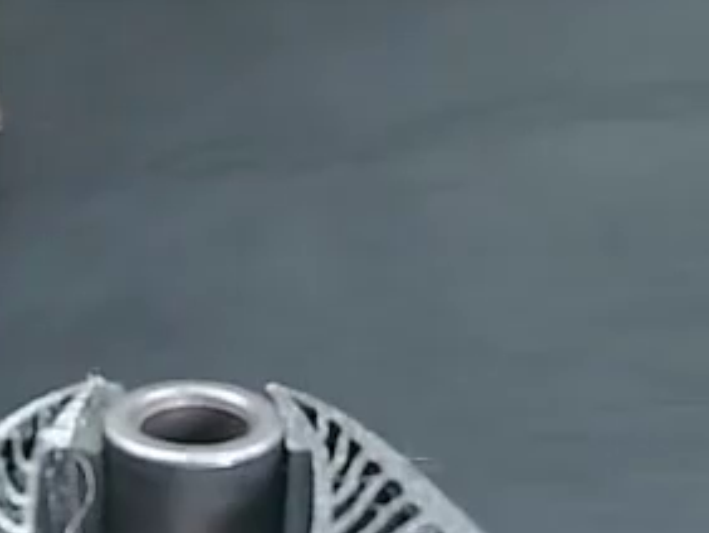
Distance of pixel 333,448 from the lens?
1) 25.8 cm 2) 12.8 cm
2
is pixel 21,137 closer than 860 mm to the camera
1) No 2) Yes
2
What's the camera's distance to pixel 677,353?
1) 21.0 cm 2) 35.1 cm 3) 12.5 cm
2
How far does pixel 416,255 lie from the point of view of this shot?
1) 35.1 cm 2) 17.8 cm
1
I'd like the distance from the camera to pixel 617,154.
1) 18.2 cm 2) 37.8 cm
2
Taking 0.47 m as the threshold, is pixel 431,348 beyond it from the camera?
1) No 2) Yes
1
